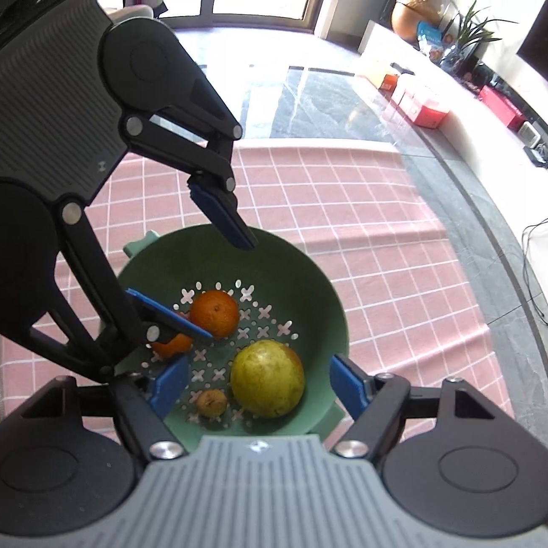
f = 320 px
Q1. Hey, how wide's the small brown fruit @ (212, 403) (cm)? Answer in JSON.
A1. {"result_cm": 2.8}

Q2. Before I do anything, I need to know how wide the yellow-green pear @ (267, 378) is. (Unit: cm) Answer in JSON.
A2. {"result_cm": 6.3}

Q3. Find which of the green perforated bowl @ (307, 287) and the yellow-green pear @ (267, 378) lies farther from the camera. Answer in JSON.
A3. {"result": "green perforated bowl"}

